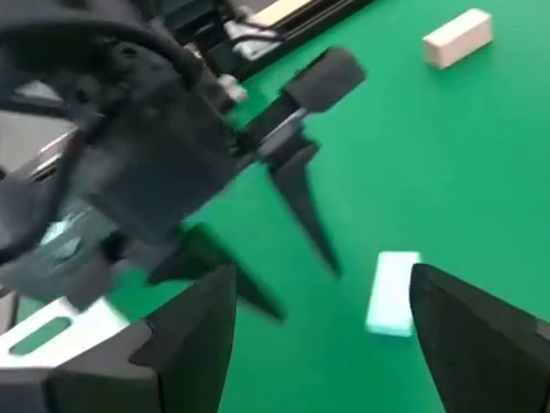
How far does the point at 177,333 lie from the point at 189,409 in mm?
13

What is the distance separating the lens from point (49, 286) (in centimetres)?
19.9

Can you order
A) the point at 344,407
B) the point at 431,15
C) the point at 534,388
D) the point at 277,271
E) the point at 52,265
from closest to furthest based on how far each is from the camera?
1. the point at 534,388
2. the point at 52,265
3. the point at 344,407
4. the point at 277,271
5. the point at 431,15

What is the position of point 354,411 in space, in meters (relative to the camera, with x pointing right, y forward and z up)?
(0.053, 0.280, -0.135)

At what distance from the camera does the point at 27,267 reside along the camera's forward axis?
0.191 m

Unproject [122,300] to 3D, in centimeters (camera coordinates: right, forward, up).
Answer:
(-15.7, 43.9, -9.6)

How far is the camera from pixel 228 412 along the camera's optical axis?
31.6 centimetres

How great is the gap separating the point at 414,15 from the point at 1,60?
0.519 metres

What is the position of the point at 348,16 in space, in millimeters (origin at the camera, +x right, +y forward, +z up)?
(105, 599, 269)

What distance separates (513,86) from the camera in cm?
39.3

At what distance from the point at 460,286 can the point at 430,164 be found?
312mm

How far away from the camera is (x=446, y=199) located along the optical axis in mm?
350

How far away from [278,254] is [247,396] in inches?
4.91

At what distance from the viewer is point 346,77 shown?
0.194 metres

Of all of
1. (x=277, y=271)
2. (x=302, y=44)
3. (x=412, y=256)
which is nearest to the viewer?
(x=412, y=256)

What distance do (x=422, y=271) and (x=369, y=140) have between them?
0.347 m

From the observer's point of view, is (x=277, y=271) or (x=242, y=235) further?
(x=242, y=235)

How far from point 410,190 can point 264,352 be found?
0.185 m

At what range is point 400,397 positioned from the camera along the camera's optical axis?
272 millimetres

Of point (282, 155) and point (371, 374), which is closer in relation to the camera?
point (282, 155)

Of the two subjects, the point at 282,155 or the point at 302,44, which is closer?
the point at 282,155

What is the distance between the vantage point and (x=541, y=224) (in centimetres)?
30.3

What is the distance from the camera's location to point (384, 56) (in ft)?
1.666
